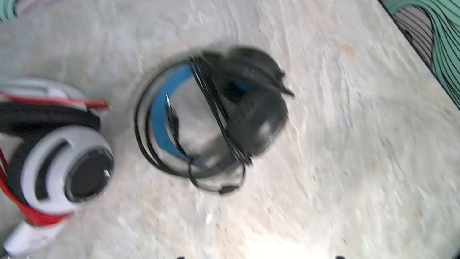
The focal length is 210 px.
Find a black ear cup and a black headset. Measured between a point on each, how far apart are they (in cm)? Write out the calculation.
Black ear cup: at (12, 118), depth ≈ 22.2 cm
Black headset: at (238, 78), depth ≈ 28.5 cm
Offset across the image ≈ 23.9 cm
Depth offset = 28.5 - 22.2 = 6.3 cm
Total distance = sqrt(offset across the image^2 + depth offset^2) = sqrt(23.9^2 + 6.3^2) = 24.7 cm
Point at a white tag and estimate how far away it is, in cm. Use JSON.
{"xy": [29, 238], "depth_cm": 23.4}
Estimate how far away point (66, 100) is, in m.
0.24
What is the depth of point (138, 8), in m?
0.38
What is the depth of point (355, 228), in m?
0.35
